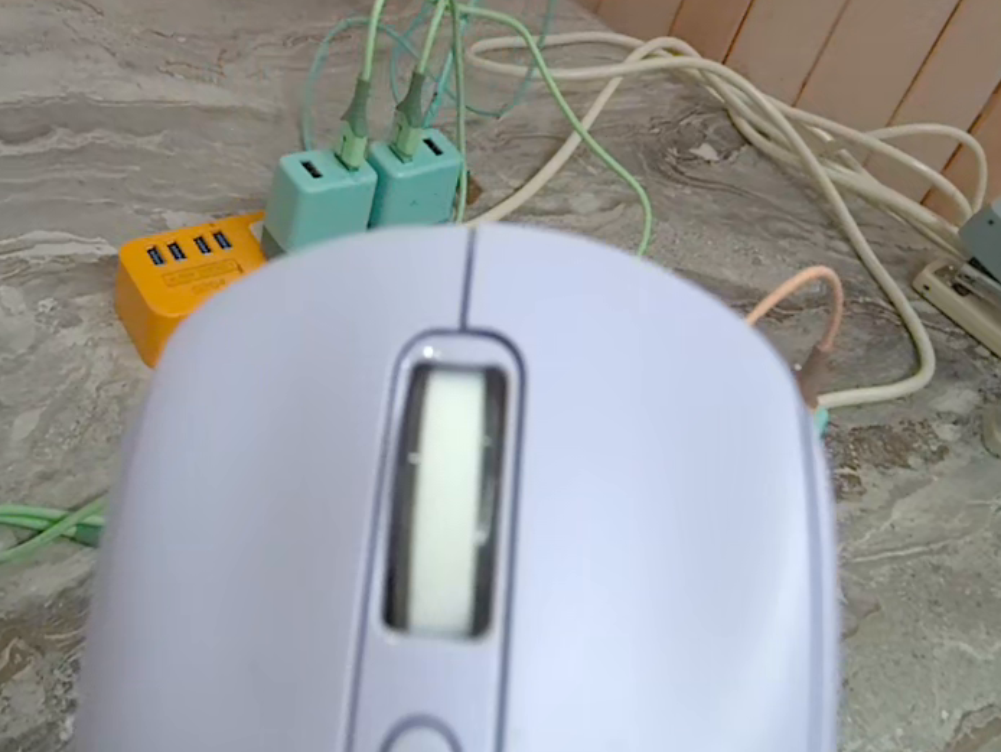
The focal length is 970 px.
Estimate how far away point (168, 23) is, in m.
0.600
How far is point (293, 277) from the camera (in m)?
0.075
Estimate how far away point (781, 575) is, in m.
0.065
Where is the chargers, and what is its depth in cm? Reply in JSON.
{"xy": [322, 202], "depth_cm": 39.5}
